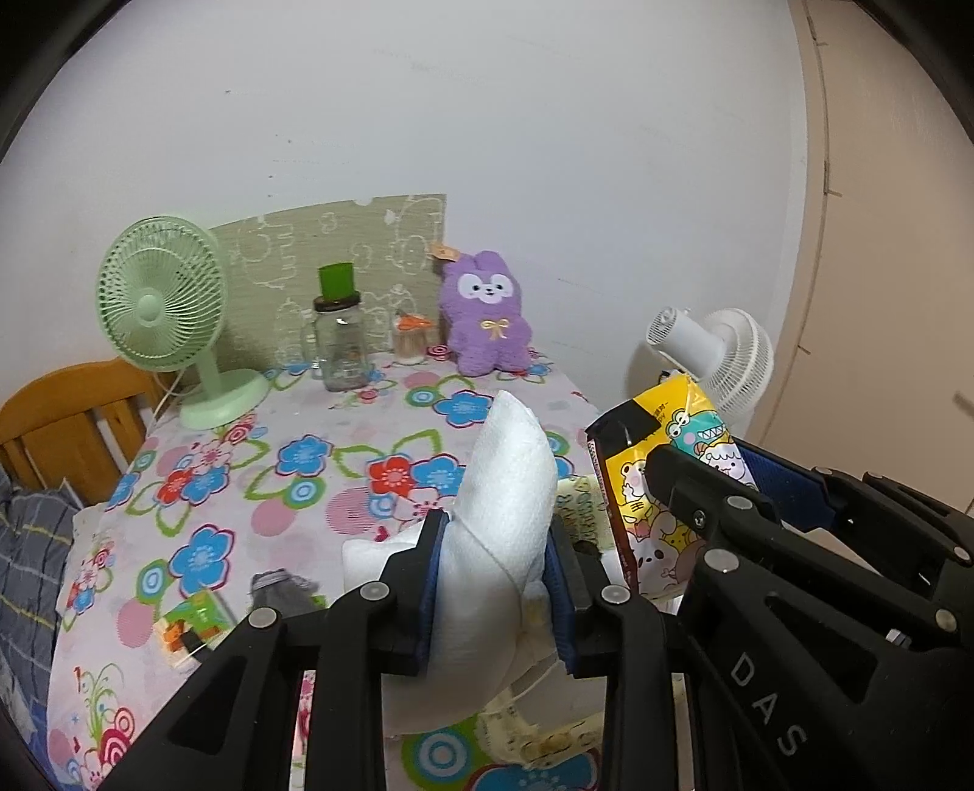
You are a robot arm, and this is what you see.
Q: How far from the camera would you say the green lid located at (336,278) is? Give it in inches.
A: It's about 18.2in away.
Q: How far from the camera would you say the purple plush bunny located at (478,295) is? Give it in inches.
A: It's about 22.4in away.
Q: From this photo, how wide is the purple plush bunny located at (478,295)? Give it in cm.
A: About 11.8cm, judging by the image.
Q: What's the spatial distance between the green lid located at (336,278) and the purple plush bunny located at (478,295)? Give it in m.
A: About 0.222m.
